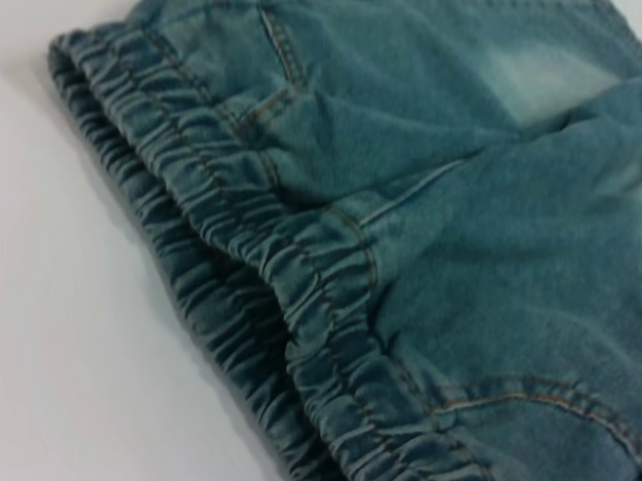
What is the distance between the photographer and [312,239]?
0.238 metres

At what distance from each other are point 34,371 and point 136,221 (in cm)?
6.7

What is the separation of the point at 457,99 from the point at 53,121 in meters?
0.221

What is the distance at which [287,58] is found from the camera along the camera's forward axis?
31.4cm

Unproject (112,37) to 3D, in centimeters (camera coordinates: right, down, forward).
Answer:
(-8.7, -8.4, 26.1)

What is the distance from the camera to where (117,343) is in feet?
0.690

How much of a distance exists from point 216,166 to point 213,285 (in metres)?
0.049

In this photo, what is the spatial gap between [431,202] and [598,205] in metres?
0.113

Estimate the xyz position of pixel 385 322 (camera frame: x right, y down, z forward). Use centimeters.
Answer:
(2.6, 3.3, 24.9)

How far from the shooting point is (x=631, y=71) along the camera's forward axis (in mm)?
504

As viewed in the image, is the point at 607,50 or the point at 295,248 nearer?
the point at 295,248

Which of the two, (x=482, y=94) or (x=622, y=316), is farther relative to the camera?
(x=482, y=94)

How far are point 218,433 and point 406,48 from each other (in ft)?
0.828

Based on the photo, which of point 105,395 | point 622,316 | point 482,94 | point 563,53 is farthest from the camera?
point 563,53

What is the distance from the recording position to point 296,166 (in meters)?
0.262

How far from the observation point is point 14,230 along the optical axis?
0.713ft

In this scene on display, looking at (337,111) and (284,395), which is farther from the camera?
(337,111)

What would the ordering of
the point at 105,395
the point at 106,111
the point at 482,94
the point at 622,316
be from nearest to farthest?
the point at 105,395 → the point at 106,111 → the point at 622,316 → the point at 482,94

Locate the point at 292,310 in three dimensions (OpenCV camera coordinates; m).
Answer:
(-0.010, 0.025, 0.223)

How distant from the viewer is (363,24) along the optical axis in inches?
14.27

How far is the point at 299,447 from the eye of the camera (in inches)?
8.39

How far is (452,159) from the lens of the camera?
30.7 centimetres

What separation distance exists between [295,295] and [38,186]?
10.2 cm
